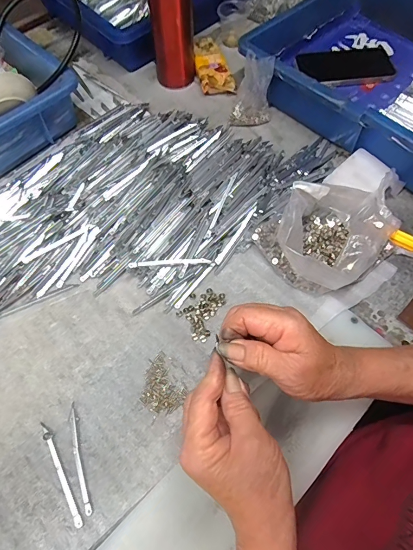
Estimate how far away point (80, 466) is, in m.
0.336
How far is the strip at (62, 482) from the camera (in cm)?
33.2
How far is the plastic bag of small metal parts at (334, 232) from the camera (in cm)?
41.2
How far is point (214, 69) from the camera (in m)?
0.568
